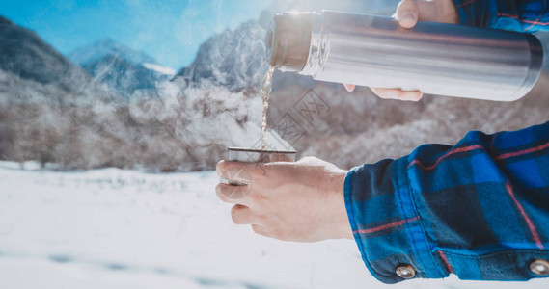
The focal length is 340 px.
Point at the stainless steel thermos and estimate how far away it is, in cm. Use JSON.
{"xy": [405, 55], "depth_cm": 34.2}
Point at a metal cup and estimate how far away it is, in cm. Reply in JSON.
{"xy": [253, 159], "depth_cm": 32.7}
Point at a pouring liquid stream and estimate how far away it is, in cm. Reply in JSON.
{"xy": [266, 102], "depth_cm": 39.7}
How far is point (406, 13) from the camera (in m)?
0.34
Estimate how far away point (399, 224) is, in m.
0.27
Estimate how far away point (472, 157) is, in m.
0.25
